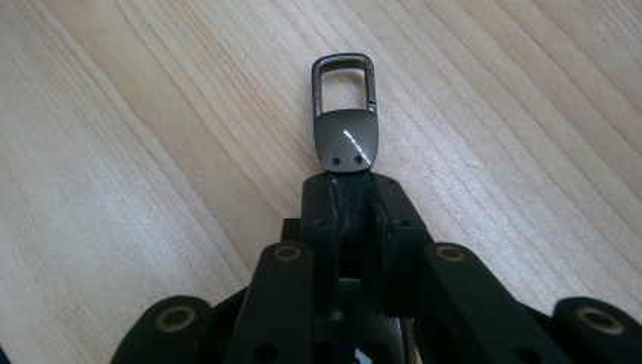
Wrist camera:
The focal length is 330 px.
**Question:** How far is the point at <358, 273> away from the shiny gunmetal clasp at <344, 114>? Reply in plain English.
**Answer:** Somewhere around 0.043 m.

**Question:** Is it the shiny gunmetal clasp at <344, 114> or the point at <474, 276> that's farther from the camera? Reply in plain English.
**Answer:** The shiny gunmetal clasp at <344, 114> is farther.

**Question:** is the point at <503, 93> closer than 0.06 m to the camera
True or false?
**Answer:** False

